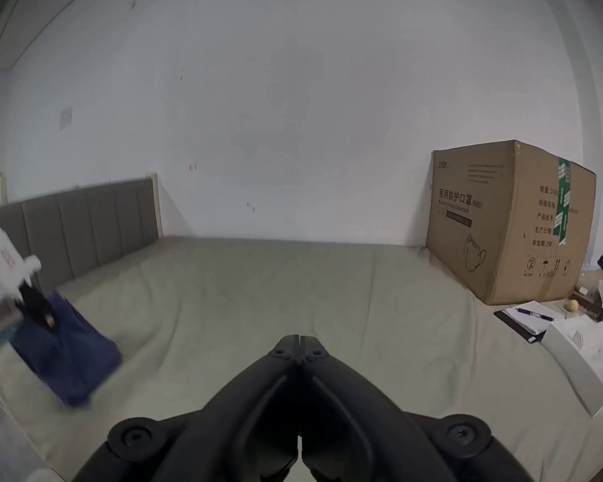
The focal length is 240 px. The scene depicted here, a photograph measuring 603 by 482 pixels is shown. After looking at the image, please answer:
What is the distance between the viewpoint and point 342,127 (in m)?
1.04

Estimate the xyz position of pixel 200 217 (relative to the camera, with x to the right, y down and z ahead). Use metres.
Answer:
(-0.561, -0.130, 1.242)

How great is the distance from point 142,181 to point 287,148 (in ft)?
2.63

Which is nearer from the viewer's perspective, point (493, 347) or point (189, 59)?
point (493, 347)

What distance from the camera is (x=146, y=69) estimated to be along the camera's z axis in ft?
3.32

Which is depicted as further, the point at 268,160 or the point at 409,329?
the point at 268,160

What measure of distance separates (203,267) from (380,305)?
2.041ft

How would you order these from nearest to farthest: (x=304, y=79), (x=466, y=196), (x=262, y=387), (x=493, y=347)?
(x=262, y=387), (x=493, y=347), (x=466, y=196), (x=304, y=79)

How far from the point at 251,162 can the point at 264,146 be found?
4.12 inches

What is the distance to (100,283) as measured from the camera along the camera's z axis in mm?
627

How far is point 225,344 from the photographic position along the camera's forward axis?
1.440 ft

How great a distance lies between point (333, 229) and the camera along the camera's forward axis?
118.3cm

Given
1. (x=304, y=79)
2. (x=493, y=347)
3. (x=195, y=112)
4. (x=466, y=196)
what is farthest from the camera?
(x=195, y=112)

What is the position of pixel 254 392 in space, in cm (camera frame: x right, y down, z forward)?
(-1.5, 5.0, 6.7)

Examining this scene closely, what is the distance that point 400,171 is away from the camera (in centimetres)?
107.1

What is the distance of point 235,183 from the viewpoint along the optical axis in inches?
46.16

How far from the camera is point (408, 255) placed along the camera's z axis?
99.0cm

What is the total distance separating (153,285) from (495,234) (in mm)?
1083

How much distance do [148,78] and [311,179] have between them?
48.04 inches

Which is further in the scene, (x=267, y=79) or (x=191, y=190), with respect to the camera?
(x=191, y=190)

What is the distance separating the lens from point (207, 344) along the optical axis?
0.43m

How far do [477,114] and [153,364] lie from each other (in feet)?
5.32

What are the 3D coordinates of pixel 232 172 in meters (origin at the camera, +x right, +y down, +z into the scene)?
(-0.358, -0.355, 1.158)
